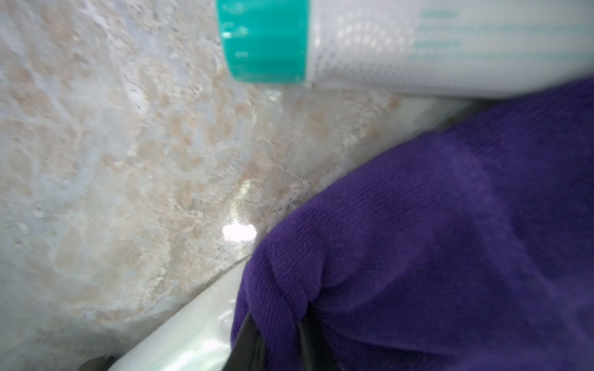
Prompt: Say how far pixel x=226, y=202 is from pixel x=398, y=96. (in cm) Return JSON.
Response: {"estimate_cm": 7.8}

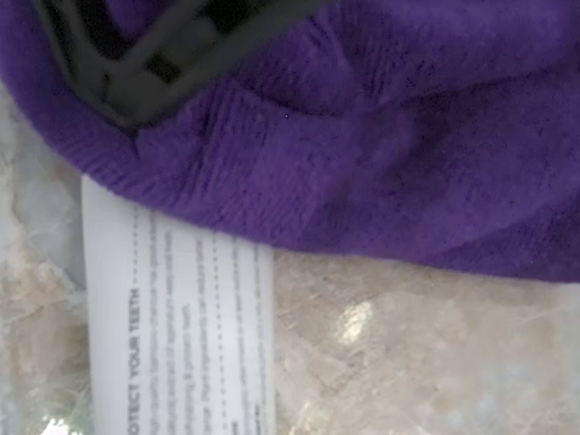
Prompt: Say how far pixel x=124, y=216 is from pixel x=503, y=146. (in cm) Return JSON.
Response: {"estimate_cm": 7.7}

